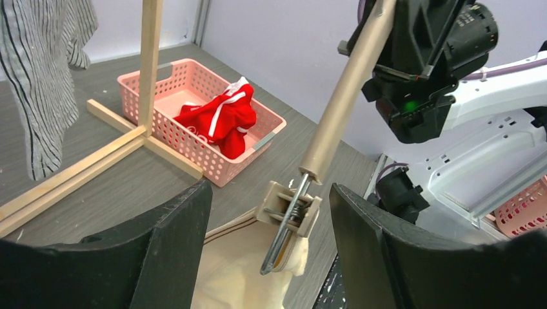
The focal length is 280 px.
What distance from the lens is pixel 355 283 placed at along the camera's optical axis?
0.337 feet

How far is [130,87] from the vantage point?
55.9cm

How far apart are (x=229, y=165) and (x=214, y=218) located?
3.74 inches

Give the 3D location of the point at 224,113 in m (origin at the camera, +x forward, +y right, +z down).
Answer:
(0.585, -0.103, -0.089)

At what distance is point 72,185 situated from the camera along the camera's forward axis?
415mm

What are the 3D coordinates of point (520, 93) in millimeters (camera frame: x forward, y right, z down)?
(350, 314, -80)

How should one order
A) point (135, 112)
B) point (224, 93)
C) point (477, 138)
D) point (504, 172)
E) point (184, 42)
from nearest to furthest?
point (477, 138) → point (135, 112) → point (224, 93) → point (504, 172) → point (184, 42)

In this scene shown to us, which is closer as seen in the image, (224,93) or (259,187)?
(259,187)

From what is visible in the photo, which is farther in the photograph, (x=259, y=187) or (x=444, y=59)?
(x=259, y=187)

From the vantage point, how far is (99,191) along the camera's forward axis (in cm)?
44.2

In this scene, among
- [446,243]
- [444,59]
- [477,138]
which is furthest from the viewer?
[477,138]

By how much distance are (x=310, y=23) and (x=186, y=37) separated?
43.0cm

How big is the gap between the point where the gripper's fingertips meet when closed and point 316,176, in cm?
2.7

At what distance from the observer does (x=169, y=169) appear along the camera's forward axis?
0.524m

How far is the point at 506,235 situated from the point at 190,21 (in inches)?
44.53

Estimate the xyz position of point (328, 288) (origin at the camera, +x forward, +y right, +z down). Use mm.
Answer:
(462, 91, 220)

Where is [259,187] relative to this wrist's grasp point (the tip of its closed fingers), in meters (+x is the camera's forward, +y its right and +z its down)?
(0.423, -0.025, 0.047)

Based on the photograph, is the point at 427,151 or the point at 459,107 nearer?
the point at 459,107

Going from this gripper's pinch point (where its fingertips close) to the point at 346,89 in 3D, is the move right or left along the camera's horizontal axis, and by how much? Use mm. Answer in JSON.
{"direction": "right", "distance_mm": 40}

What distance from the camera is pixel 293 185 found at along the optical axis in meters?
0.611

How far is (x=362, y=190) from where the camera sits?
0.684m

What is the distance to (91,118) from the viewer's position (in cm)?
54.6

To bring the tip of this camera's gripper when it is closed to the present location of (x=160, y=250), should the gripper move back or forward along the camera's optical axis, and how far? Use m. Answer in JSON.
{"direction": "back", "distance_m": 0.067}

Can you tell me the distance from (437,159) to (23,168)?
67.2cm

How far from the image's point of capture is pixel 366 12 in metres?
0.167

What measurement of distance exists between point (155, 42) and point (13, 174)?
0.291 meters

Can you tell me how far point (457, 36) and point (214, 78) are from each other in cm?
51.0
